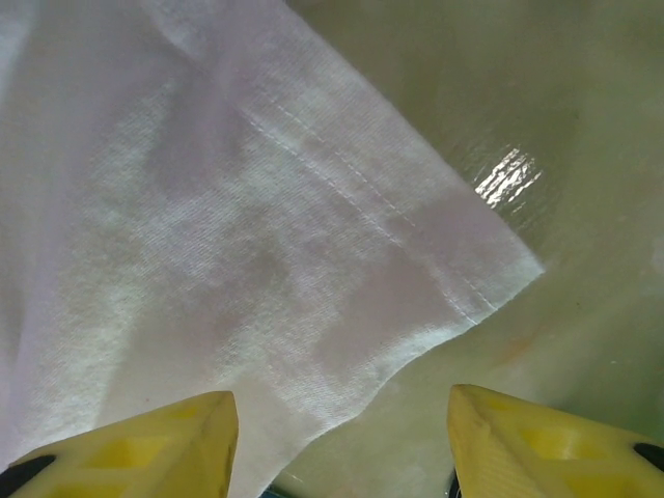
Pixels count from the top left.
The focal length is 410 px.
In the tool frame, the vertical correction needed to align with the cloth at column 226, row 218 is 3.9 cm up.
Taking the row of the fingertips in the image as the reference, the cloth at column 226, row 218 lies above it.
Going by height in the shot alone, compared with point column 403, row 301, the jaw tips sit lower.
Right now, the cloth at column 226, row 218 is 5.2 cm from the gripper tips.
